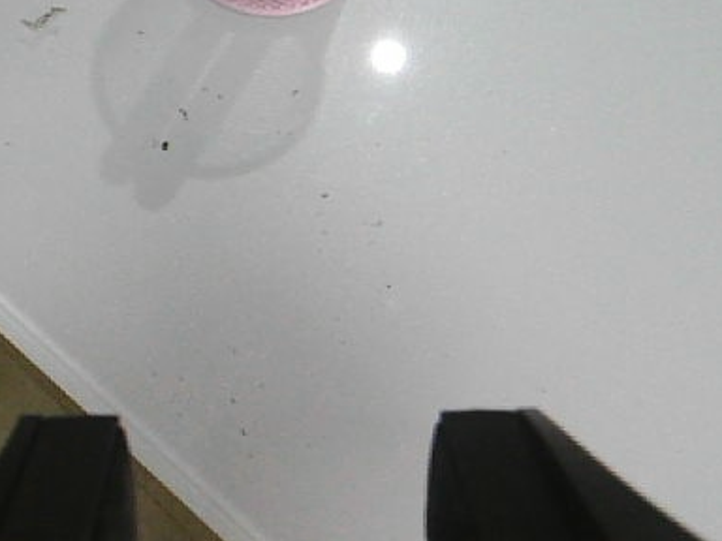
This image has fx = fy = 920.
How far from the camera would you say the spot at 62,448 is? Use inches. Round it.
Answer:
Approximately 4 in.
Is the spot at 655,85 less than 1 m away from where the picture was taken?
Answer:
Yes
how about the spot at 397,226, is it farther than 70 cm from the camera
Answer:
No
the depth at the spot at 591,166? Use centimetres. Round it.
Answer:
It's roughly 38 cm from the lens.
